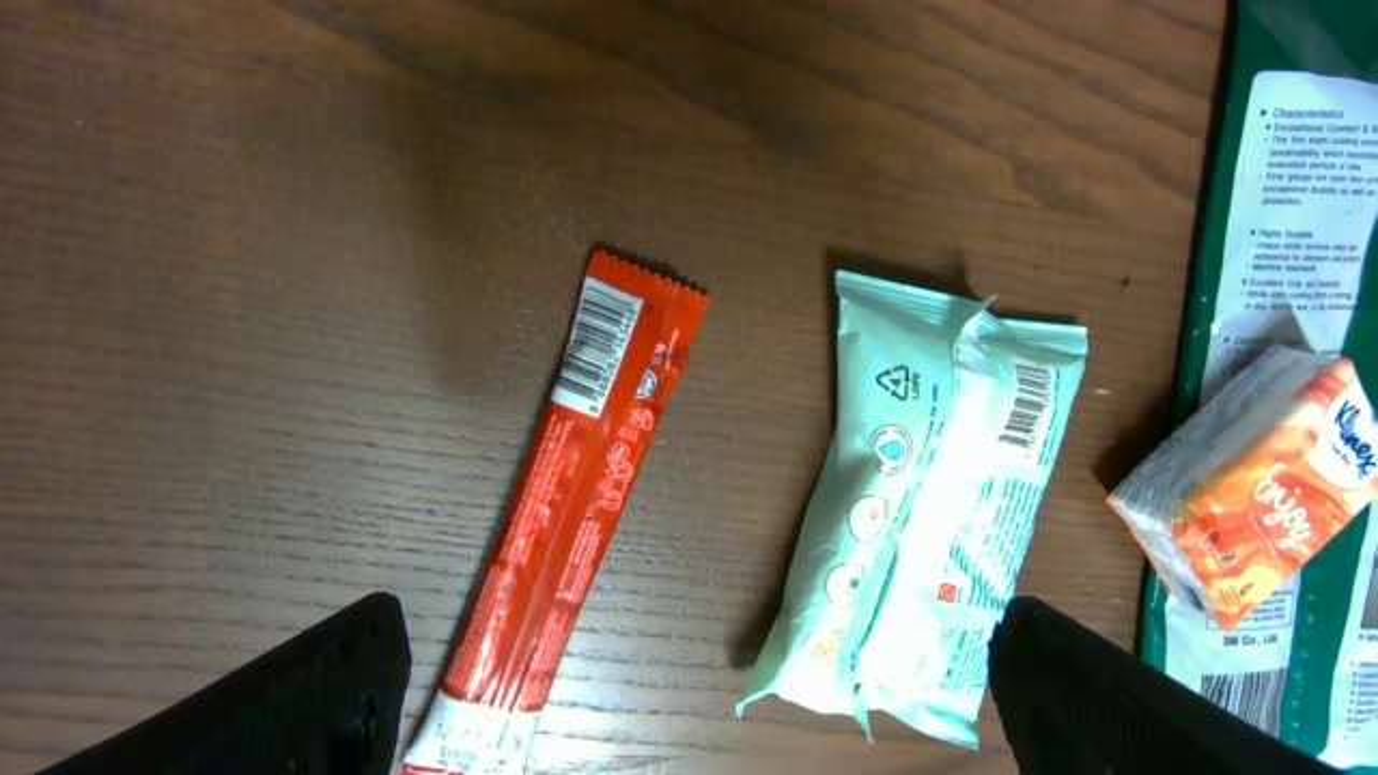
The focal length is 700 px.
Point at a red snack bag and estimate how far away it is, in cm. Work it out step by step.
Position in the image: (638, 315)
Opposite edges: (510, 514), (603, 550)
Apparent size = √((603 - 510)² + (550 - 514)²) = 100 px
Real size ≈ 2.7 cm
Distance from the camera = focal length · real size / apparent size = 700 · 2.7 / 100 = 18.9 cm
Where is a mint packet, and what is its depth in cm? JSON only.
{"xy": [959, 377], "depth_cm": 18.5}
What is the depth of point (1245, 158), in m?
0.21
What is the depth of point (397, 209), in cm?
17.1
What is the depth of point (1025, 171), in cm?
20.6
